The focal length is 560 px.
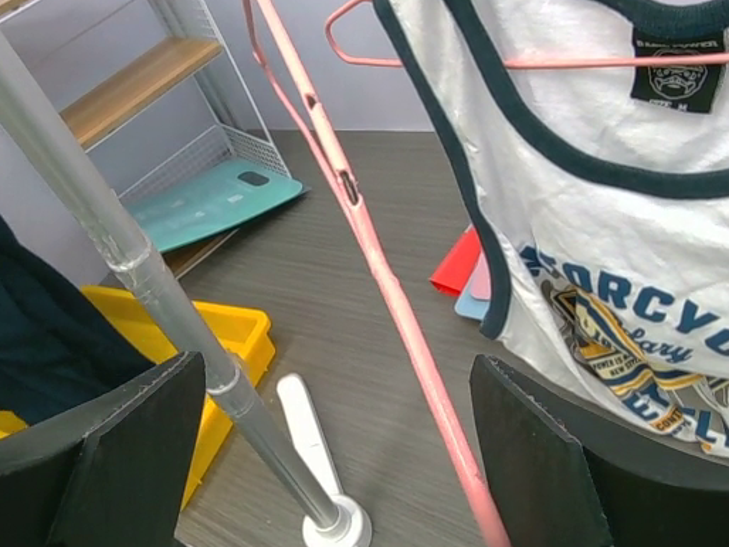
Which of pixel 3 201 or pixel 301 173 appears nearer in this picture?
pixel 3 201

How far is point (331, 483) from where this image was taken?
516 millimetres

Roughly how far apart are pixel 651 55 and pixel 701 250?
0.110 meters

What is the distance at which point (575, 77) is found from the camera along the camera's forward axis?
297 mm

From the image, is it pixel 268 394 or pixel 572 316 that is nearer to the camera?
pixel 572 316

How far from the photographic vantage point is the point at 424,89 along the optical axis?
0.343 metres

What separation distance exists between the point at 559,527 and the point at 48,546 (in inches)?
2.95

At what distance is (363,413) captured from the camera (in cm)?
58.5

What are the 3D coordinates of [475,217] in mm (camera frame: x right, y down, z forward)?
(78, -39, 394)

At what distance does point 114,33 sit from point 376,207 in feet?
1.646

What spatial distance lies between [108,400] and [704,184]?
29.7 centimetres

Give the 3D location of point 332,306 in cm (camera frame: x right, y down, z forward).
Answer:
(-4.1, 4.3, 71.2)

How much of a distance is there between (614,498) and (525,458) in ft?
0.115

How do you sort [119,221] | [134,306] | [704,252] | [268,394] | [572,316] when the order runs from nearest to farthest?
[119,221]
[704,252]
[572,316]
[268,394]
[134,306]

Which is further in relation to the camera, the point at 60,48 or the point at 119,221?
the point at 60,48

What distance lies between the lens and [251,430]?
1.162 ft

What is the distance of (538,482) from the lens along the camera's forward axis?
0.322ft

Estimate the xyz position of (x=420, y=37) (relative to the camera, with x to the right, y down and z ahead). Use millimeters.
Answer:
(31, -133, 319)

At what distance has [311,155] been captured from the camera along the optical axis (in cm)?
100.1

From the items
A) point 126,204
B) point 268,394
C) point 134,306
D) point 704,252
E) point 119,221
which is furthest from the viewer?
point 126,204

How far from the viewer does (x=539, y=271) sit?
0.426 meters

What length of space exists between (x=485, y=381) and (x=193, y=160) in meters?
0.993

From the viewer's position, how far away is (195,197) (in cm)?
93.6
